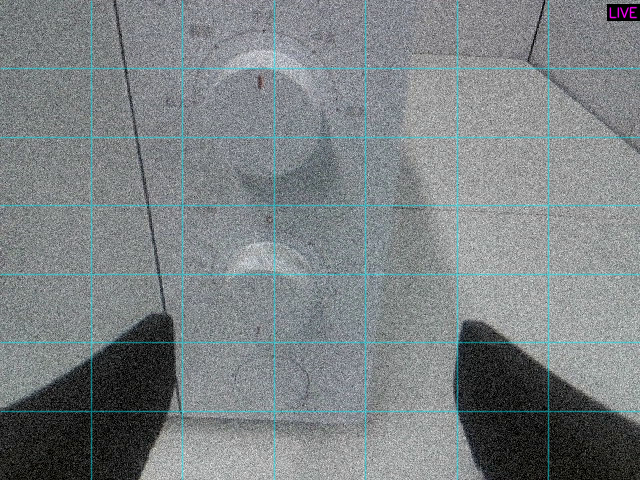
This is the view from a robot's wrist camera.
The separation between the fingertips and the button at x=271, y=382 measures 0.124 m.
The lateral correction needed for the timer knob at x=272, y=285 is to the left.
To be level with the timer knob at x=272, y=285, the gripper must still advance 0.064 m.
